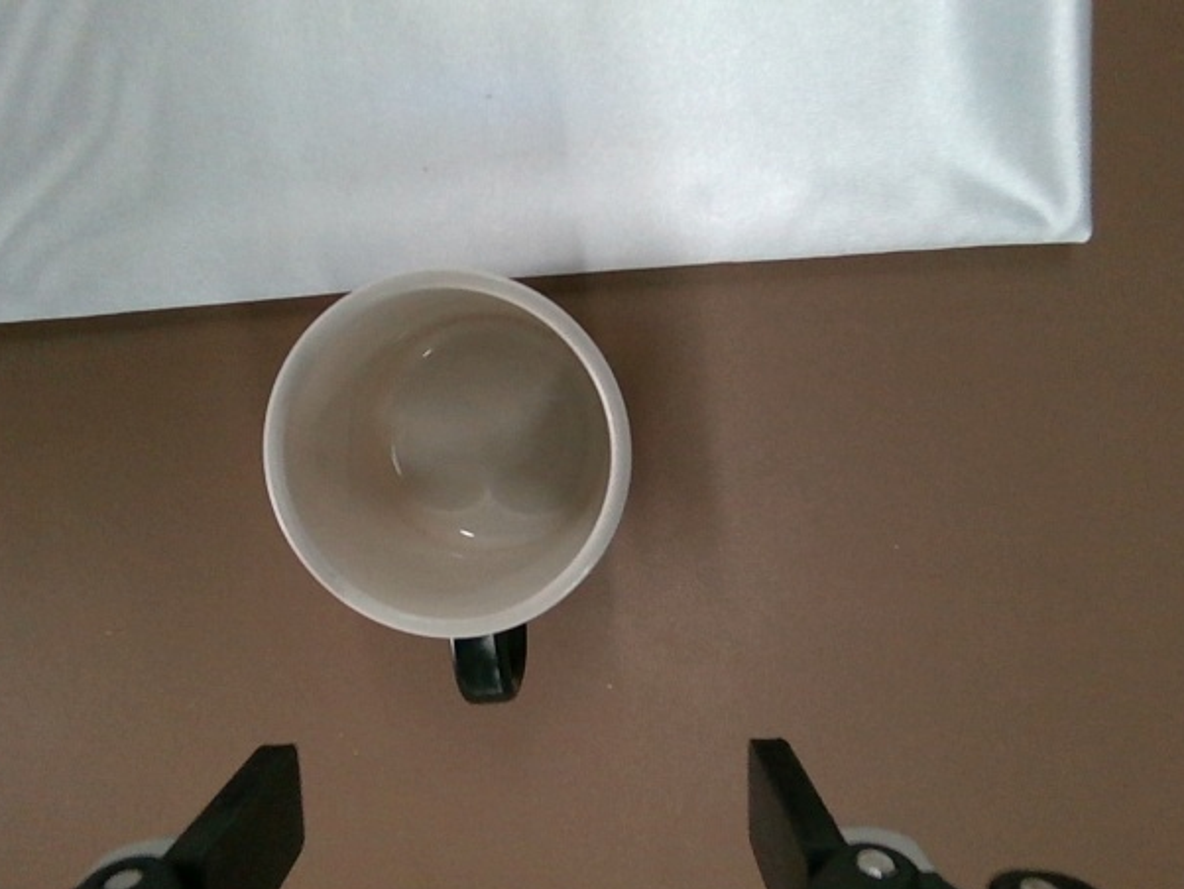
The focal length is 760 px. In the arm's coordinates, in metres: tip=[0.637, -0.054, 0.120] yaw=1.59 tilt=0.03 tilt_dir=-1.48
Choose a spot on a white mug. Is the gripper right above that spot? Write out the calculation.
White mug: at (447, 447)
Spot straight below the gripper: (555, 597)
Error right in the image: about -0.039 m
Error up in the image: about 0.057 m
Image right, in the arm's axes = (cos(yaw), sin(yaw)) = (cos(1.59), sin(1.59)) = (-0.019, 1.000)
Image up, in the arm's axes = (-sin(yaw), cos(yaw)) = (-1.000, -0.019)
Move = error right * image right + error up * image up = -0.039 * (-0.019, 1.000) + 0.057 * (-1.000, -0.019) = (-0.056, -0.040) m
Target = tip + move = (0.637, -0.054) + (-0.056, -0.040) = (0.581, -0.094) m
Length of the move = sqrt((-0.056)^2 + (-0.040)^2) = 0.069 m
Lined up (within 0.02 m)? 0.069 >= 0.02, so no
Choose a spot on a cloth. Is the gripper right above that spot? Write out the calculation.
Cloth: at (533, 136)
Spot straight below the gripper: (555, 597)
Error right in the image: about -0.005 m
Error up in the image: about 0.165 m
Image right, in the arm's axes = (cos(yaw), sin(yaw)) = (cos(1.59), sin(1.59)) = (-0.019, 1.000)
Image up, in the arm's axes = (-sin(yaw), cos(yaw)) = (-1.000, -0.019)
Move = error right * image right + error up * image up = -0.005 * (-0.019, 1.000) + 0.165 * (-1.000, -0.019) = (-0.165, -0.008) m
Target = tip + move = (0.637, -0.054) + (-0.165, -0.008) = (0.472, -0.062) m
Length of the move = sqrt((-0.165)^2 + (-0.008)^2) = 0.165 m
Lined up (within 0.02 m)? 0.165 >= 0.02, so no
